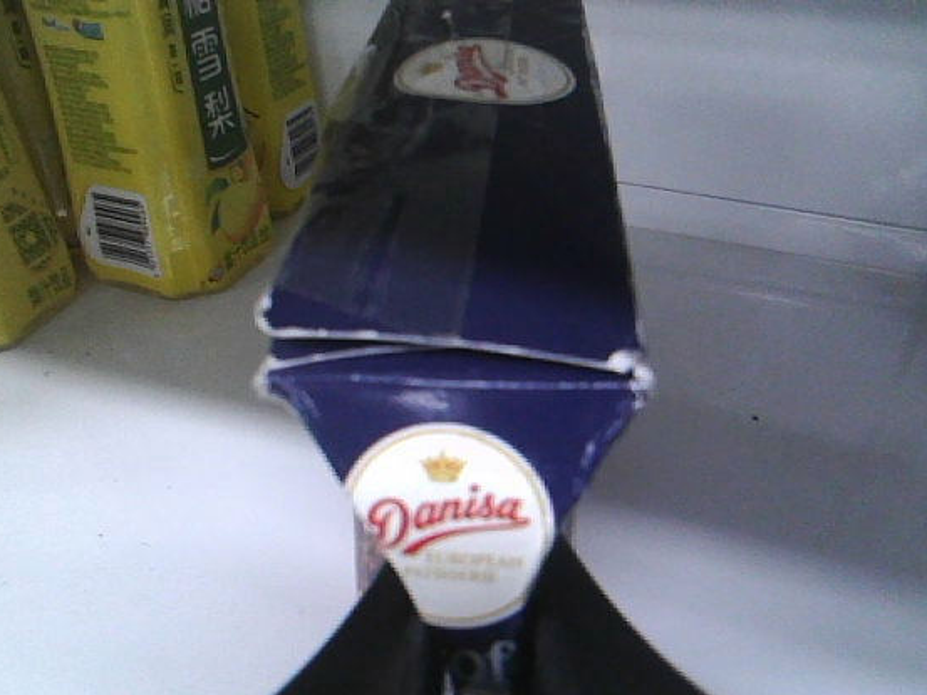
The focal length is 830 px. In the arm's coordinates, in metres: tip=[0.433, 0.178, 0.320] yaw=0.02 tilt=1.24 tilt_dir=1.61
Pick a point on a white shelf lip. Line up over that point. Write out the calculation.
White shelf lip: at (884, 247)
Going straight down, the gripper lands at: (475, 583)
Offset right in the picture ~ 0.162 m
Offset up in the picture ~ 0.217 m
Picture right, in the arm's axes = (cos(yaw), sin(yaw)) = (cos(0.02), sin(0.02)) = (1.000, 0.020)
Picture up, in the arm's axes = (-sin(yaw), cos(yaw)) = (-0.020, 1.000)
Move = offset right * picture right + offset up * picture up = 0.162 * (1.000, 0.020) + 0.217 * (-0.020, 1.000) = (0.158, 0.220) m
New position = tip + move = (0.433, 0.178) + (0.158, 0.220) = (0.591, 0.398) m
Length of the move = sqrt(0.158**2 + 0.220**2) = 0.271 m
Lined up before the move (within 0.02 m)? 0.271 >= 0.02, so no
